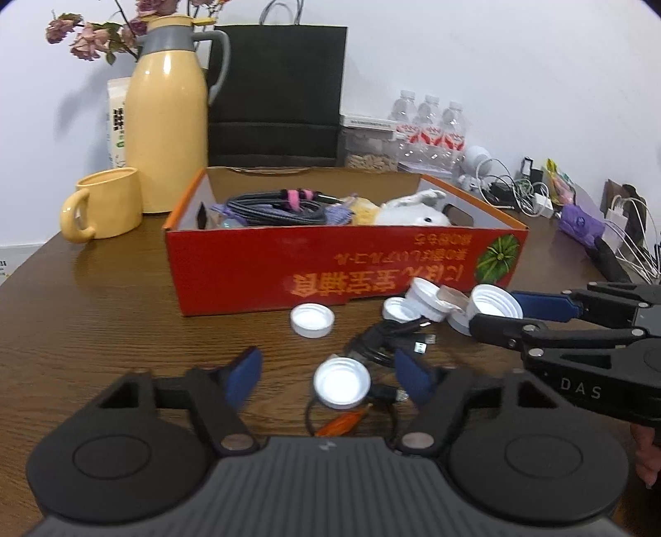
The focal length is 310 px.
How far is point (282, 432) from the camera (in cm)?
14.6
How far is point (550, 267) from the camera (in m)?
0.37
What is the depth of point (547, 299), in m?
0.17
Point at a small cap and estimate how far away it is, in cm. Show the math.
Pixel: (341, 382)
Edges: (315, 370), (366, 396)
Size in the image = sqrt((366 - 315)**2 + (396 - 370)**2) = 57 px
True size ~ 3.2 cm
Distance from the camera = focal length * true size / size in the image = 310 * 3.2 / 57 = 17.4 cm
